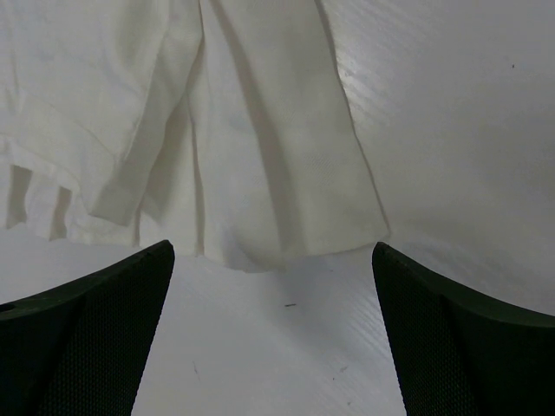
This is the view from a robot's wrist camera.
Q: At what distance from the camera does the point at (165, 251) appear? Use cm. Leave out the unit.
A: 14.0
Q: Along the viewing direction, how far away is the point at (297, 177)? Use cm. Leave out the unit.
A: 17.3
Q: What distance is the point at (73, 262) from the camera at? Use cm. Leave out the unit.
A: 25.6
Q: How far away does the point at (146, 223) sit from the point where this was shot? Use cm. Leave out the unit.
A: 21.8
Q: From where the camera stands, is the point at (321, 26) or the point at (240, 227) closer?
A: point at (321, 26)
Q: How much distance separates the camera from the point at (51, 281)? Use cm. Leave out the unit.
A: 27.1
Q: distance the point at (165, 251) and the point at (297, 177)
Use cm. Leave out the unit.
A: 7.3
